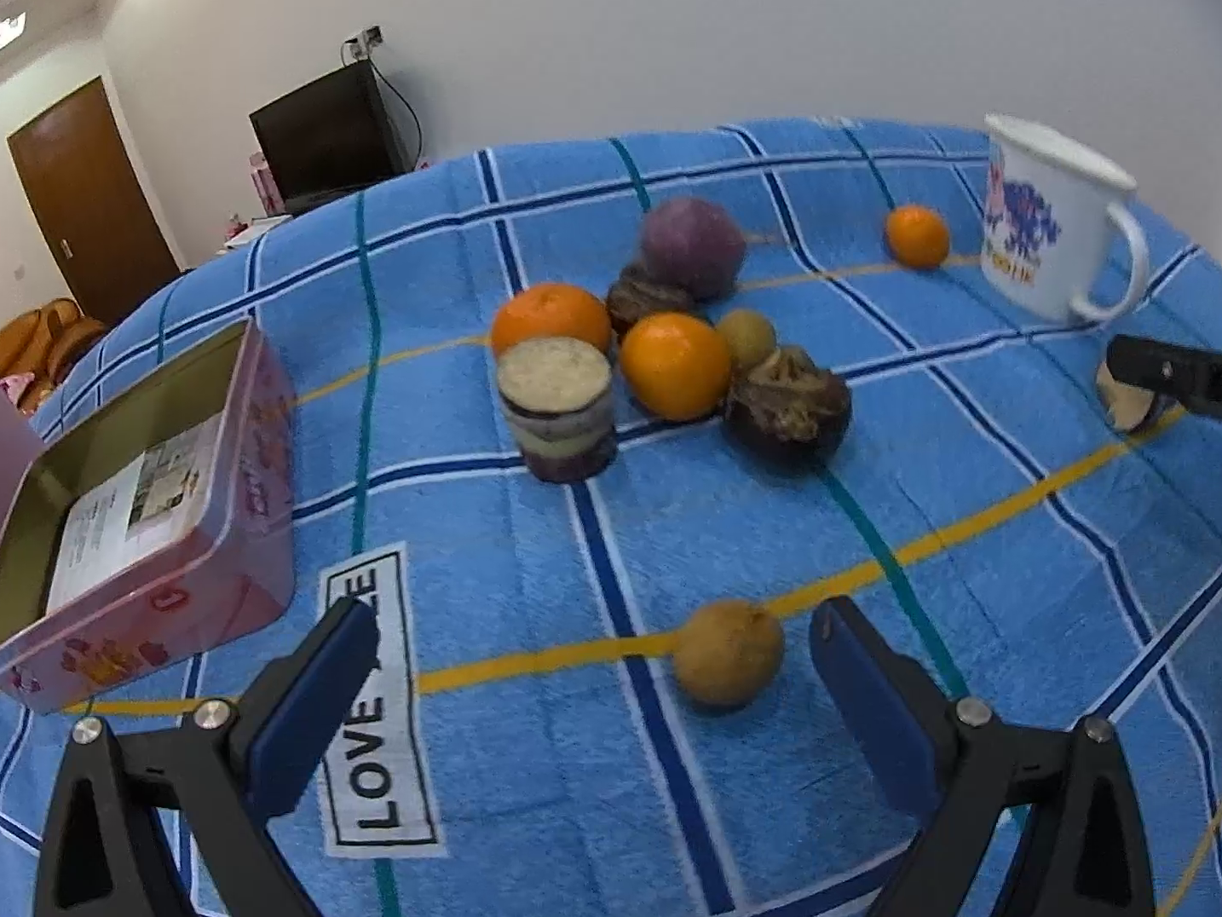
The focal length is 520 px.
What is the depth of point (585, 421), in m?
0.160
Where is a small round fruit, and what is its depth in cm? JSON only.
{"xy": [728, 653], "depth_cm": 10.7}
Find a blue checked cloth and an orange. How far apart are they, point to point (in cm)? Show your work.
Blue checked cloth: at (619, 830), depth ≈ 9.6 cm
Orange: at (676, 360), depth ≈ 17.2 cm
Offset in the image plane ≈ 11.9 cm
Depth offset = 17.2 − 9.6 = 7.6 cm
Distance = √(offset in the image plane² + depth offset²) = √(11.9² + 7.6²) = 14.1 cm
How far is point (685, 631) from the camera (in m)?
0.116
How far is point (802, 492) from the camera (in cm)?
15.7
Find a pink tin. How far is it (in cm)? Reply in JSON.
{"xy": [221, 579], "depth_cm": 13.0}
